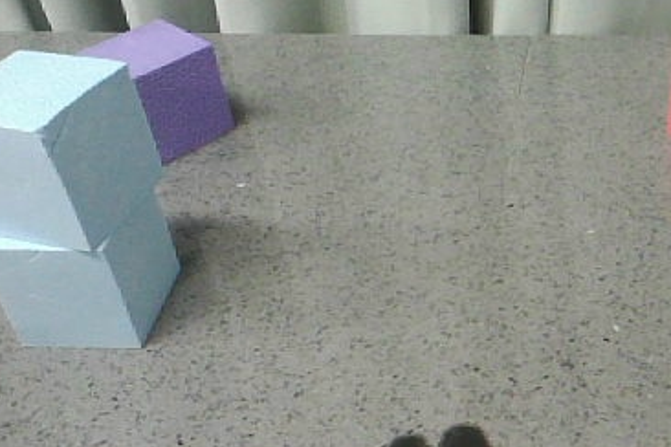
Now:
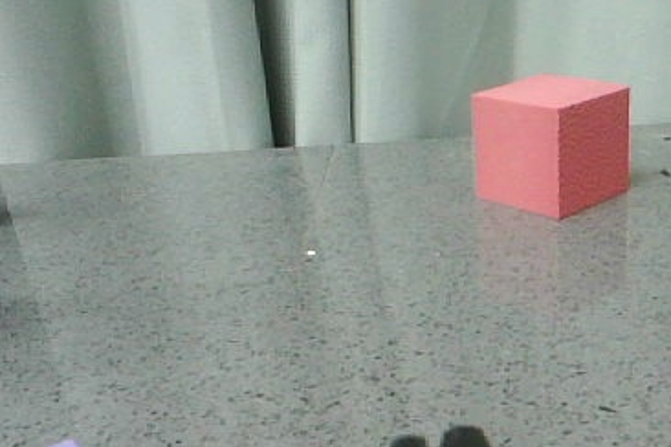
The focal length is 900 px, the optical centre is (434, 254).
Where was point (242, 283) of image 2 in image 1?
[454, 228]
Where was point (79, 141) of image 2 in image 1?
[293, 10]
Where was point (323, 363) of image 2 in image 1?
[527, 340]
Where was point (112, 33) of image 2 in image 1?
out of view
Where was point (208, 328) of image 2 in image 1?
[429, 283]
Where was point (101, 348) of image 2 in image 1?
[346, 296]
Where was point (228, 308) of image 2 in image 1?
[444, 261]
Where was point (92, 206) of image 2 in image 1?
[315, 105]
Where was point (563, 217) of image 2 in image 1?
out of view
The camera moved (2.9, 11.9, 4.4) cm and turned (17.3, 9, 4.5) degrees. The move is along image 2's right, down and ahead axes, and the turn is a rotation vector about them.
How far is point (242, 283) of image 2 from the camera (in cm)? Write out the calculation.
In image 1: (454, 228)
Lens distortion: small
With the camera's turn undone = (454, 228) rotated by (-17.3, -9, -4.5) degrees = (318, 512)
Disparity in y = 512 - 283 = 229 px
Pixels from centre = 512 - 254 = 258 px
Depth = (focal length × move down - pixels from centre × move ahead) / disparity = (900 × 11.9 - 258 × 4.4) / 229 = (10710 - 1135.2) / 229 = 9574.8 / 229 = 41.8 cm
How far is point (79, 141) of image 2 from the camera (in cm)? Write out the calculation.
In image 1: (293, 10)
Lens distortion: small
With the camera's turn undone = (293, 10) rotated by (-17.3, -9, -4.5) degrees = (141, 301)
Disparity in y = 301 - 141 = 160 px
Pixels from centre = 301 - 254 = 47 px
Depth = (focal length × move down - pixels from centre × move ahead) / disparity = (900 × 11.9 - 47 × 4.4) / 160 = (10710 - 206.8) / 160 = 10503.2 / 160 = 65.6 cm
